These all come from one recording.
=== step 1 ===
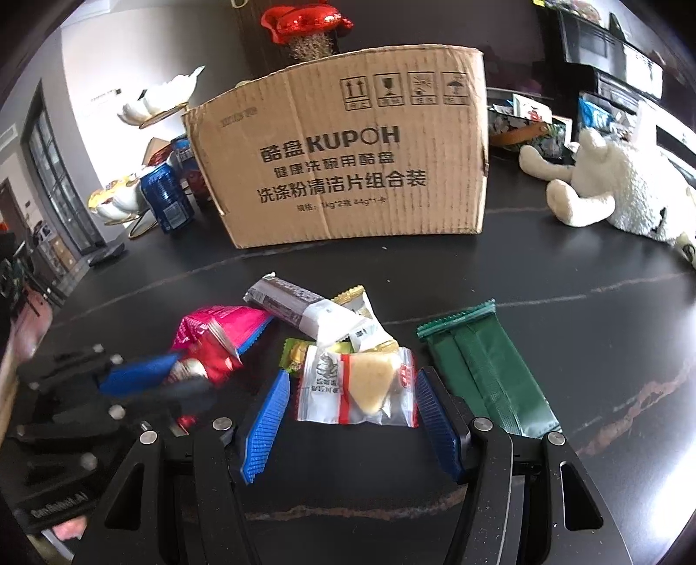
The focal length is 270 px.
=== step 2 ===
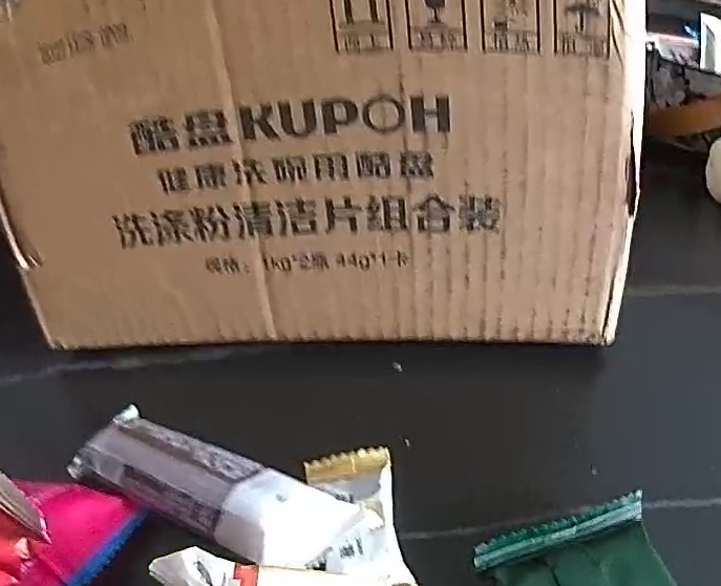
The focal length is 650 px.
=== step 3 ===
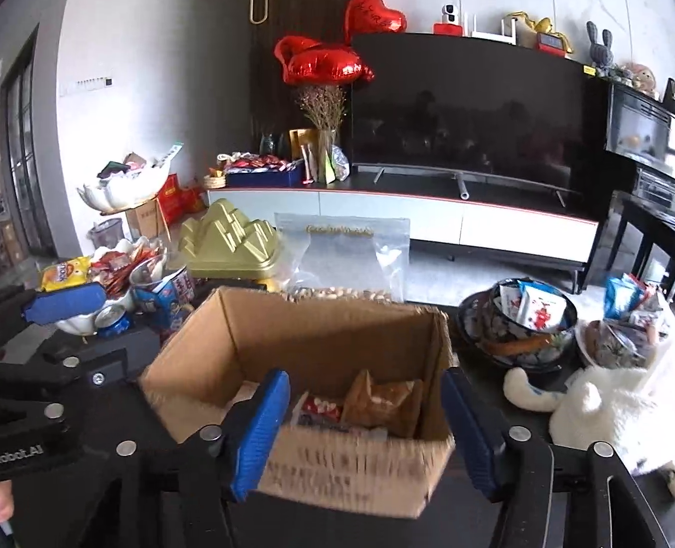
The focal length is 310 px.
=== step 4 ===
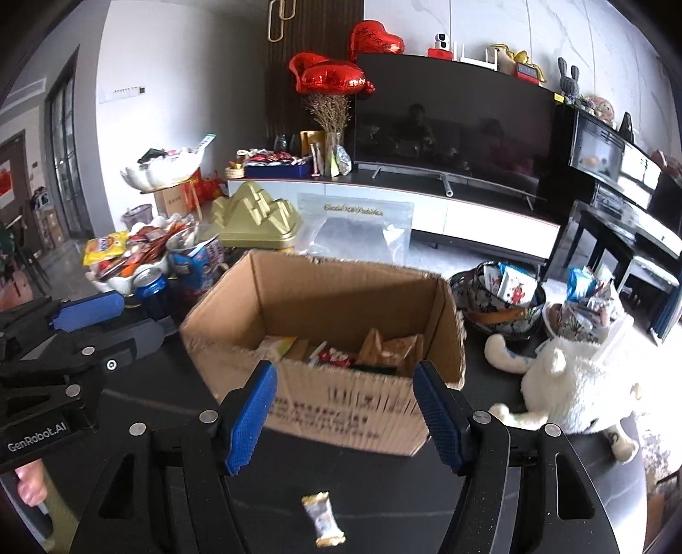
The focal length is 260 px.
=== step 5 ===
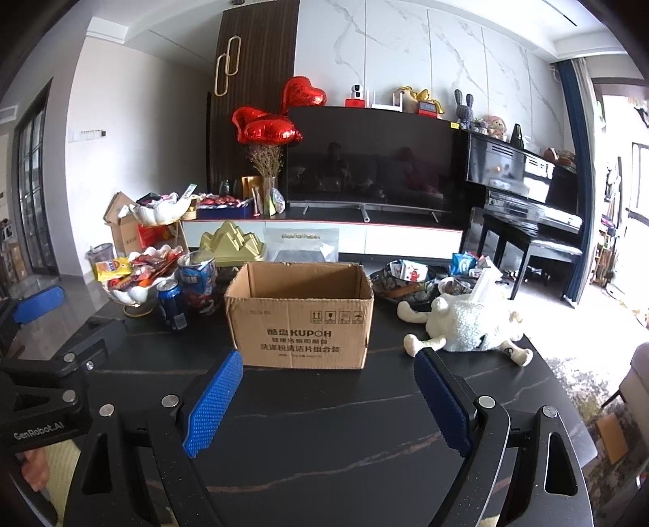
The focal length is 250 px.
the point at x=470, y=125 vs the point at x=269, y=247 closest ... The point at x=269, y=247
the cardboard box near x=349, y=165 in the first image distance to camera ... 17.5 cm
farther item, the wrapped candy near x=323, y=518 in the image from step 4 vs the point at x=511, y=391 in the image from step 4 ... The point at x=511, y=391 in the image from step 4
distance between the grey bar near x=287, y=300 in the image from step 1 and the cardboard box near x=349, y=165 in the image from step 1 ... 10.4 cm
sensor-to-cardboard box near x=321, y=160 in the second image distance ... 20.6 cm
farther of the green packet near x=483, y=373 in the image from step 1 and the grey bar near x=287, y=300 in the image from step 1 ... The grey bar
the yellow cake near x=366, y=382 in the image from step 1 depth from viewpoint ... 12.9 cm
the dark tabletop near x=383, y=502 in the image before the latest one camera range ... 20.8 cm
